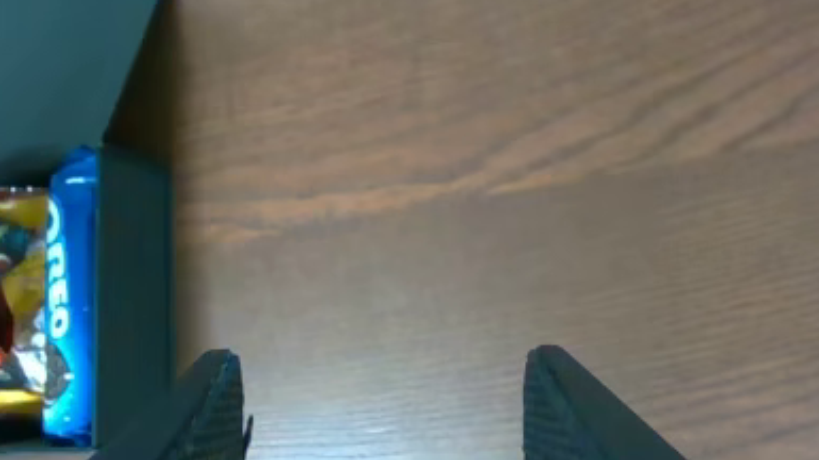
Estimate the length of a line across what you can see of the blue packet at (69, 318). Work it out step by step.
True size ≈ 17.2 cm
Opposite edges: (68, 439), (72, 154)
Size in pixels = √((72 - 68)² + (439 - 154)²) = 285 px
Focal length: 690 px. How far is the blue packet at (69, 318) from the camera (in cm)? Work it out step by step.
Depth = focal length · true size / size in pixels = 690 · 17.2 / 285 = 41.6 cm
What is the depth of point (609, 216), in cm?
41.5
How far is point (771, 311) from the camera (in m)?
0.381
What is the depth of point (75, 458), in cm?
47.6
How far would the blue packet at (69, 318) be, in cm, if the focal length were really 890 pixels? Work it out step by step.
Depth = focal length · true size / size in pixels = 890 · 17.2 / 285 = 53.7 cm
